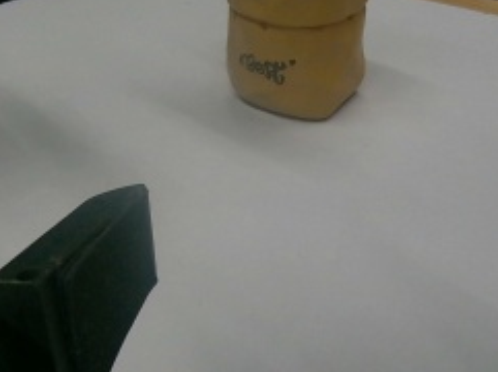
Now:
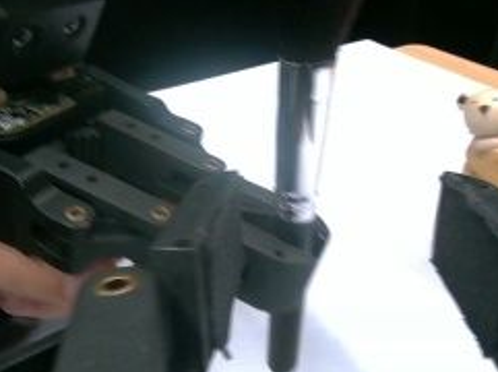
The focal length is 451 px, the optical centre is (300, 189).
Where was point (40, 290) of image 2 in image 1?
out of view
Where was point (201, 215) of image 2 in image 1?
on the gripper
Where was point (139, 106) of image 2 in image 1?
moved
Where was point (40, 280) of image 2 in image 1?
out of view
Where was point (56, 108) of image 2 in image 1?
out of view
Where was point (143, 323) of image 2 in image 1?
on the gripper
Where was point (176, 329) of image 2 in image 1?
on the gripper
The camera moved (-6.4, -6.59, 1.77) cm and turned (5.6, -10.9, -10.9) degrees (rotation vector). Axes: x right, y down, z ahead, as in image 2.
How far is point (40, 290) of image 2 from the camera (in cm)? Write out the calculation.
Same point in image 1: out of view, so can't triangulate
Depth ≈ 14.1 cm
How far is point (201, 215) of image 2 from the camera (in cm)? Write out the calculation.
Same point in image 1: it moves with the camera, so can't triangulate
Depth ≈ 7.9 cm
